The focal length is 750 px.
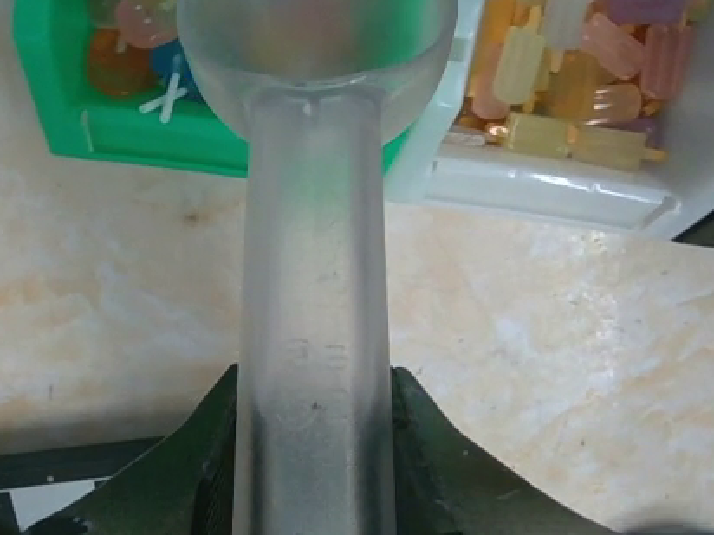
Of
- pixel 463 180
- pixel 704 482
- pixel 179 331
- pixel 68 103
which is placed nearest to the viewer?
pixel 68 103

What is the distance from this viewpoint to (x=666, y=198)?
0.29 m

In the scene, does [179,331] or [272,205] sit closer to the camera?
[272,205]

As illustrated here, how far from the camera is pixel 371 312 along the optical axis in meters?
0.12

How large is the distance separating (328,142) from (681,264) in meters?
0.26

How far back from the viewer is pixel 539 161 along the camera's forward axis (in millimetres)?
283

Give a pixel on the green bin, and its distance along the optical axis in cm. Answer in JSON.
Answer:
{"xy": [49, 64], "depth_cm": 22.2}

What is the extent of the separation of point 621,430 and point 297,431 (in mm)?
290

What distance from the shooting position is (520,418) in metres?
0.36

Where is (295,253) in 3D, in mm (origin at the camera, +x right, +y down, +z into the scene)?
(-11, -2, 127)

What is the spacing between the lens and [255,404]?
11.8 centimetres

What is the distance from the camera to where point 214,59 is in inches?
5.60

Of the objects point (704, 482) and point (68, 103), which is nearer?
point (68, 103)

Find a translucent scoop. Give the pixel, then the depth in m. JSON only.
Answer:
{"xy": [314, 309], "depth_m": 0.123}

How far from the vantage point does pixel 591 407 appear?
0.36 m

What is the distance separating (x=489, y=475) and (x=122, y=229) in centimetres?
24.4

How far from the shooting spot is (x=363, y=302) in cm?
12.5

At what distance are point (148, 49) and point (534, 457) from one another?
0.25 metres

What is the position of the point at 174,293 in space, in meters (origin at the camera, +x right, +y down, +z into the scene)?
(-0.078, 0.011, 0.316)
